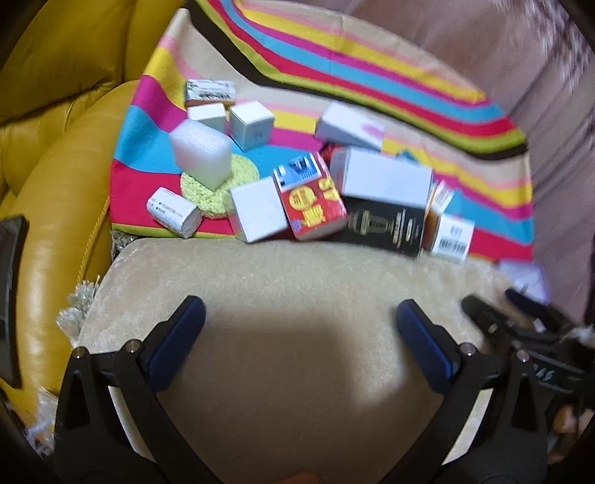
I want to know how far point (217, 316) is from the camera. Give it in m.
0.11 meters

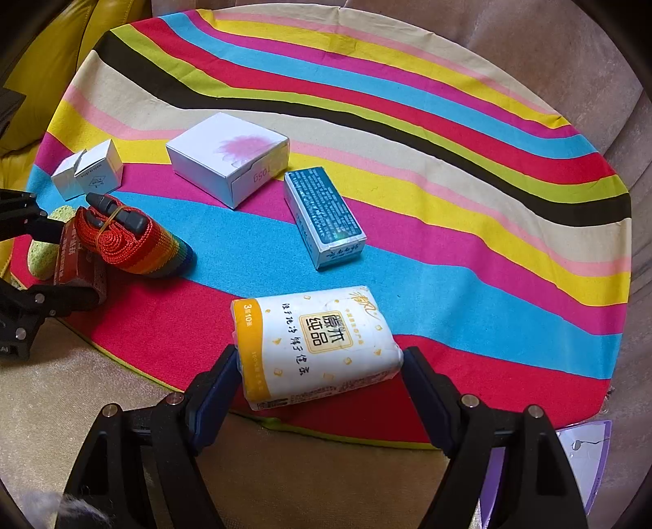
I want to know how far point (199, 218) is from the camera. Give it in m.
0.17 meters

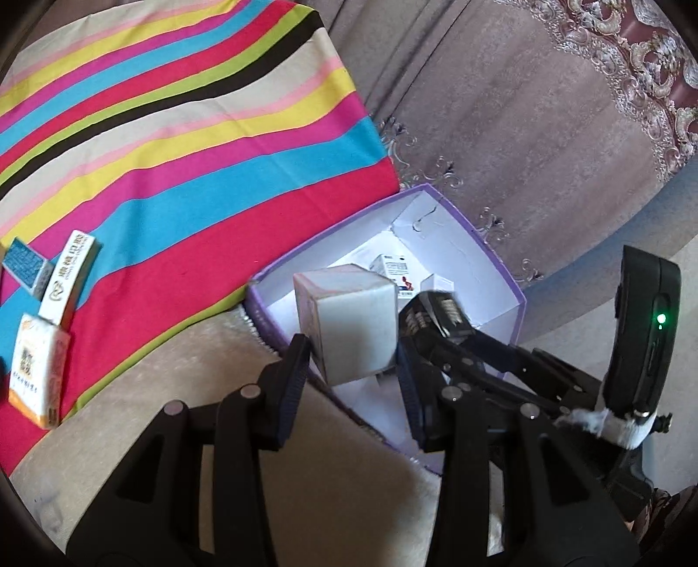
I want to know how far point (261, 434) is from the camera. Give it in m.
0.06 meters

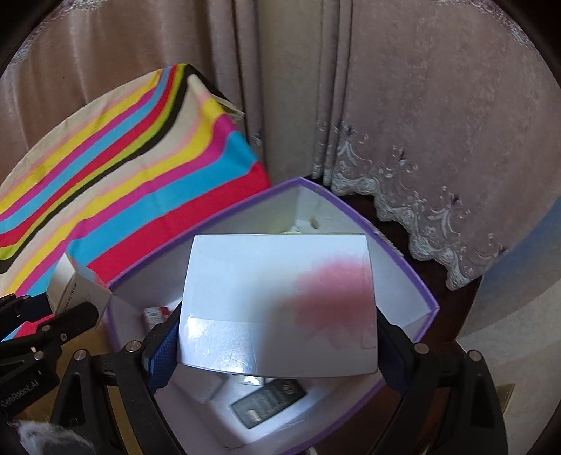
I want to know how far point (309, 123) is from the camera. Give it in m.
0.85 meters

